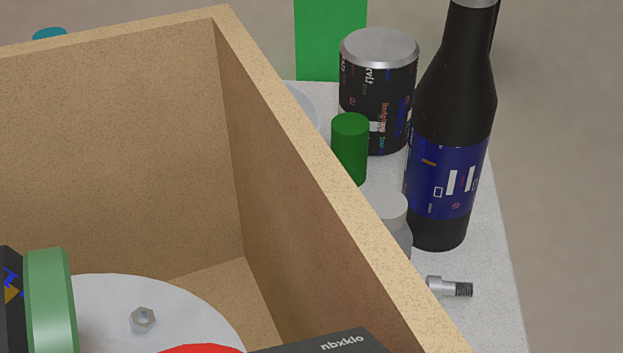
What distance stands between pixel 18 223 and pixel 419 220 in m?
0.296

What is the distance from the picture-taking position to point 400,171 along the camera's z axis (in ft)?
1.869

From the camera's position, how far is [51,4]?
8.213 feet

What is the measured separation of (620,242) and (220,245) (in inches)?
51.62

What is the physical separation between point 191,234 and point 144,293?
0.326 feet

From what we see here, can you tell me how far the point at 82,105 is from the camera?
346 mm

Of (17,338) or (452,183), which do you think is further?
(452,183)

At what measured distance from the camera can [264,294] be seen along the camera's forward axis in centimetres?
44.7

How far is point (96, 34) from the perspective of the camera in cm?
32.9

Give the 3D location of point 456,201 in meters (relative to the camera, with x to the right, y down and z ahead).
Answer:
(0.113, 0.020, 0.453)

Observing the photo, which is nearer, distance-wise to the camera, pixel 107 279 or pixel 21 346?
pixel 21 346

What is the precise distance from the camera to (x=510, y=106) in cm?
190.2

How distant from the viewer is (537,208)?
5.092 feet

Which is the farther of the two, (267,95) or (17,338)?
(267,95)

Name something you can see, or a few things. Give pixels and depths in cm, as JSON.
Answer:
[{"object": "nut", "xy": [142, 314], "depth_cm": 33.9}, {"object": "cylinder", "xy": [351, 143], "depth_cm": 51.6}]

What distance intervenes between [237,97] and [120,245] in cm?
16.4

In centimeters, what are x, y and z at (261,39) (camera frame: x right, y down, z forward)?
(-19.6, -53.2, 225.4)

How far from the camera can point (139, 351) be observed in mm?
330
